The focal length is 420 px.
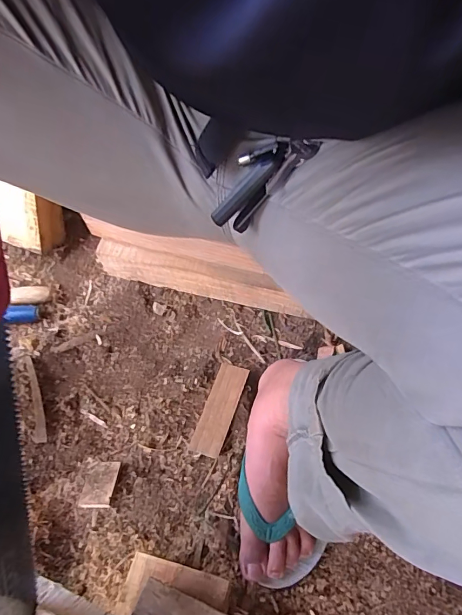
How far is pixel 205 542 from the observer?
429 mm

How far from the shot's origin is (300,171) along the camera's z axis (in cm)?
32.1

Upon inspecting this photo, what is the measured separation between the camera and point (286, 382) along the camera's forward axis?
42.3 centimetres

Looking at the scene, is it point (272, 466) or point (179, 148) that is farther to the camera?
point (272, 466)

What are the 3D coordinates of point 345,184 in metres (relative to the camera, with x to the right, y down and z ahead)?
(0.068, -0.071, 0.269)

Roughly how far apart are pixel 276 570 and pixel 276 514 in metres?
0.059

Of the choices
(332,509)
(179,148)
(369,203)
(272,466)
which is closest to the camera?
(369,203)

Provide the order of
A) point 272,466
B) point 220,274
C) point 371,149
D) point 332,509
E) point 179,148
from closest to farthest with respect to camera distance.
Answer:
point 371,149 → point 332,509 → point 179,148 → point 272,466 → point 220,274

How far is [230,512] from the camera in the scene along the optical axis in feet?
1.454

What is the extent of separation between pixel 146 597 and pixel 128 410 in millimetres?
265

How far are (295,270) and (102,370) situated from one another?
383 mm

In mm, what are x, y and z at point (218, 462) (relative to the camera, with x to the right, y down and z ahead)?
(-16, 186, 481)

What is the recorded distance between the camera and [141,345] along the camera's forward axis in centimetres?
60.7

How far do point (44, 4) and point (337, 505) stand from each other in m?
0.403

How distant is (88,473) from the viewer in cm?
47.8

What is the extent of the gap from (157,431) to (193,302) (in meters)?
0.204

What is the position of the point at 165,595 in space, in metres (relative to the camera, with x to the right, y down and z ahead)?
(-0.053, 0.227, 0.301)

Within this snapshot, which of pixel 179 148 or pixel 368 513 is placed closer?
pixel 368 513

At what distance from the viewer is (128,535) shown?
42.7cm

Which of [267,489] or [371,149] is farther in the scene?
[267,489]

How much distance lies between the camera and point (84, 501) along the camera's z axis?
0.448m

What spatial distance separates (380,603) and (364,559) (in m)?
0.044

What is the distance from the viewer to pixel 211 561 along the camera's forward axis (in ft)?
1.377
